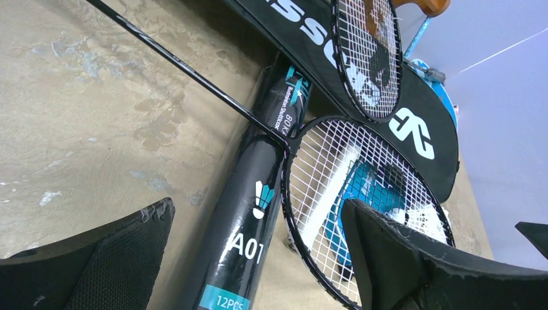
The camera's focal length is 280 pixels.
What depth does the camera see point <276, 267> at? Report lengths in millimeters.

286 mm

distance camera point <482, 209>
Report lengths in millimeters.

743 mm

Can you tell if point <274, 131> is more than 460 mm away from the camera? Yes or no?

no

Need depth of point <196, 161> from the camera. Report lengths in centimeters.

26.7 cm

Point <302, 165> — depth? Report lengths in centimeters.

35.4 cm

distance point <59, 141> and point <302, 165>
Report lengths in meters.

0.246 m

